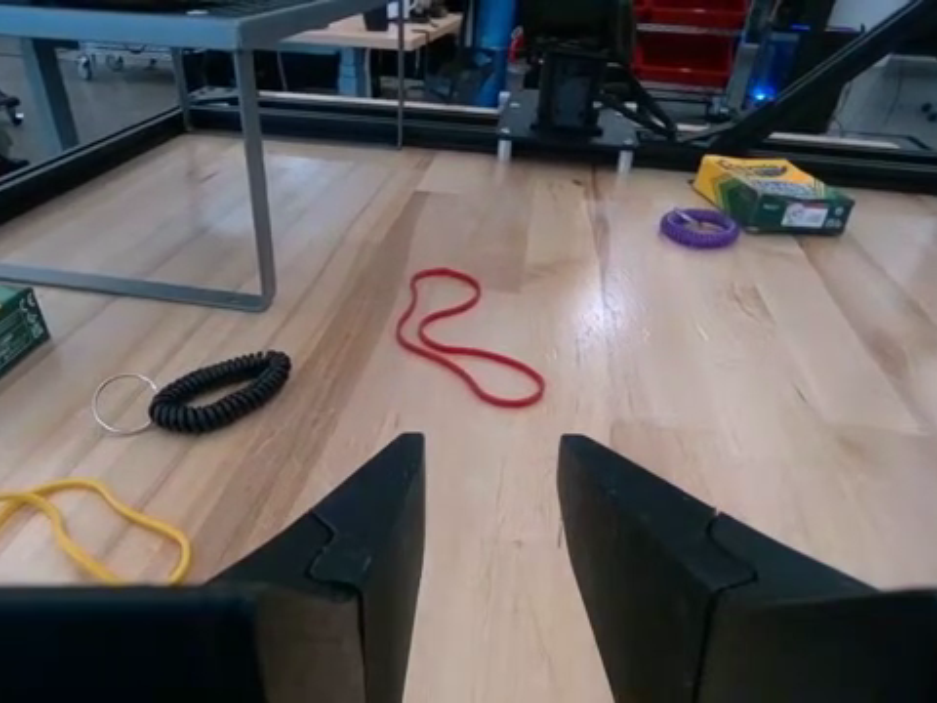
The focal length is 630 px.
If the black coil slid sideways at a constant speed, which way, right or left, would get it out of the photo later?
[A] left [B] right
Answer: B
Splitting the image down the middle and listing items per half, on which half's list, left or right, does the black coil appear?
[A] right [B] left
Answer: B
